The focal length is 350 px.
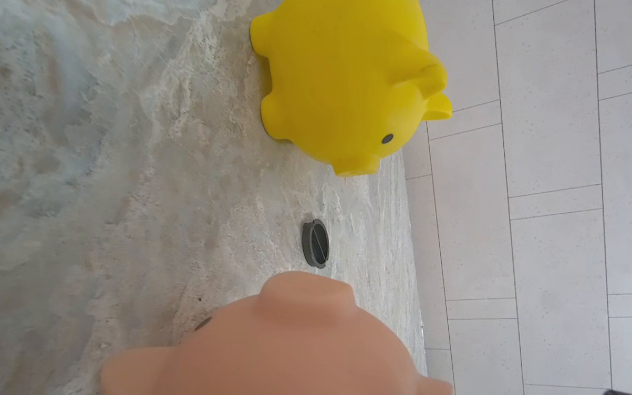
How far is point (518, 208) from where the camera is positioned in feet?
2.166

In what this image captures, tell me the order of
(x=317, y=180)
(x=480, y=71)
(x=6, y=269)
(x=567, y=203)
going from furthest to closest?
(x=480, y=71) → (x=567, y=203) → (x=317, y=180) → (x=6, y=269)

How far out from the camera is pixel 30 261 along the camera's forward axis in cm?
10.2

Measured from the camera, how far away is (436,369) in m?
0.732

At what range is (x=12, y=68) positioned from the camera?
0.109 metres

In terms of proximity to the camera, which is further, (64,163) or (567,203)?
(567,203)

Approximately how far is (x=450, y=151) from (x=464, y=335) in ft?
1.143

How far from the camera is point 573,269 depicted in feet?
2.063

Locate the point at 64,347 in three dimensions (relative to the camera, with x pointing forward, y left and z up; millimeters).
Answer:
(104, 81, -45)

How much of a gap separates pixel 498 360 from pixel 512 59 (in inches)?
20.58

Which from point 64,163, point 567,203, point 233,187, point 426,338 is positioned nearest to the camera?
point 64,163

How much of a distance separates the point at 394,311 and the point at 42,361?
0.454 meters

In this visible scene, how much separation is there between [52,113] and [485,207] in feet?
2.282

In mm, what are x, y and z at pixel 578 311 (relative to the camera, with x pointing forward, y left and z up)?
(627, -466, -193)

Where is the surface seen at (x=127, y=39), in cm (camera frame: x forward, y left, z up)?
(15.1, 7.8, 5.9)

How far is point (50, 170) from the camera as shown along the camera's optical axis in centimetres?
11.3

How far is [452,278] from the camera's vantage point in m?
0.710

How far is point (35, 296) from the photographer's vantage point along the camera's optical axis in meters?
0.100

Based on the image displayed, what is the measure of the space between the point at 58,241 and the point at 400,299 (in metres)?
0.494

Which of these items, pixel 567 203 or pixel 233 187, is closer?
pixel 233 187

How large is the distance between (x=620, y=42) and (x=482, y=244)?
34.7 cm

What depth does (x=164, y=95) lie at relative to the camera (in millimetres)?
164

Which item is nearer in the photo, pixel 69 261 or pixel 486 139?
pixel 69 261
